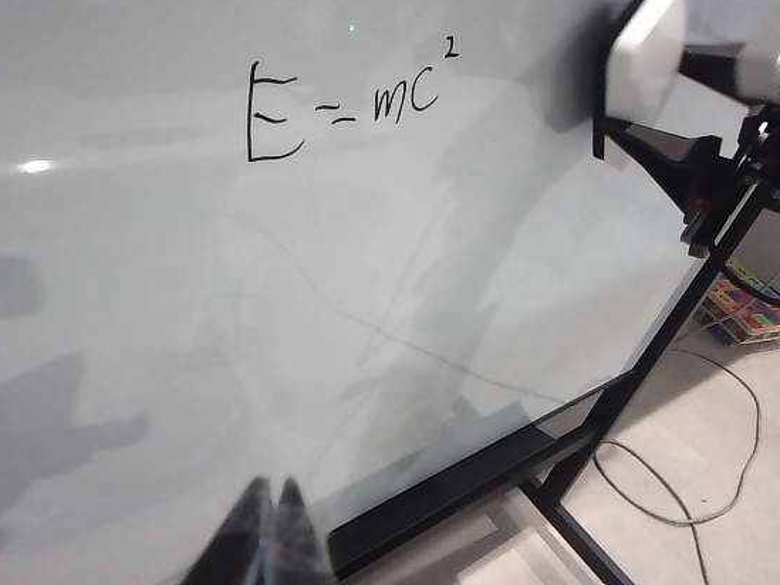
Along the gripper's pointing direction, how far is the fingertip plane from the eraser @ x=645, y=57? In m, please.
0.357 m from the fingertips.

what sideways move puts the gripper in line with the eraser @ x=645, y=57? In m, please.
0.202 m to the right, roughly.

